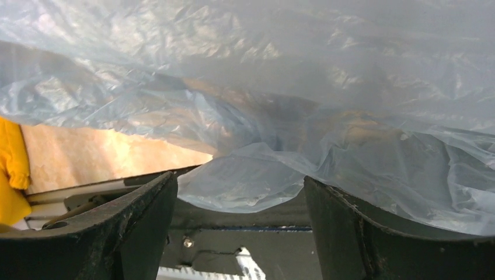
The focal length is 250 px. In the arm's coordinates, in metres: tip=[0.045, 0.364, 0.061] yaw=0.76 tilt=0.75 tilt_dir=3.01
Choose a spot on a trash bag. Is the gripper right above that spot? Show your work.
Trash bag: pixel (334, 90)
Spot straight below the gripper: (264, 159)
Offset right in the image ≈ 0.038 m
Offset up in the image ≈ 0.047 m
Image right, in the arm's axes = (cos(yaw), sin(yaw)) = (cos(0.76), sin(0.76)) = (0.725, 0.689)
Image up, in the arm's axes = (-sin(yaw), cos(yaw)) = (-0.689, 0.725)
Move = offset right × image right + offset up × image up = 0.038 × (0.725, 0.689) + 0.047 × (-0.689, 0.725) = (-0.005, 0.060) m
New position = tip + move = (0.045, 0.364) + (-0.005, 0.060) = (0.040, 0.424) m
Length of the move = √((-0.005)² + 0.060²) = 0.060 m
Lined up (within 0.02 m)? 0.060 ≥ 0.02, so no
